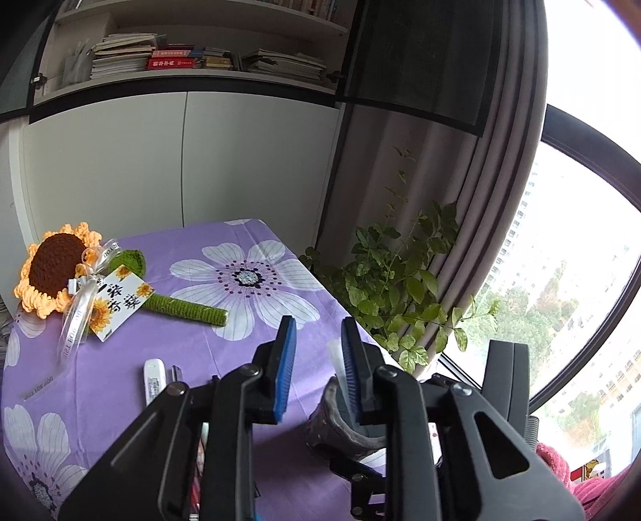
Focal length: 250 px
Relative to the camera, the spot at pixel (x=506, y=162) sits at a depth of 45.4 centimetres.
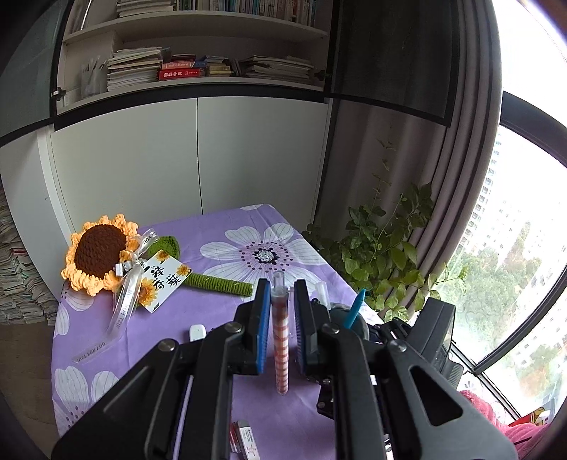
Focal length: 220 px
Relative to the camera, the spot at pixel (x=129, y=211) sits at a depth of 60.4 centimetres.
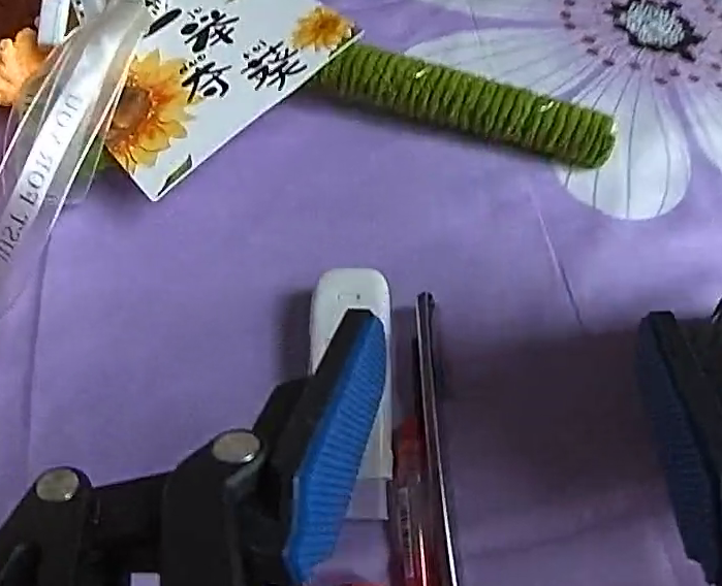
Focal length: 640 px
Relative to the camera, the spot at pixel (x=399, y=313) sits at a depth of 21.2 centimetres.
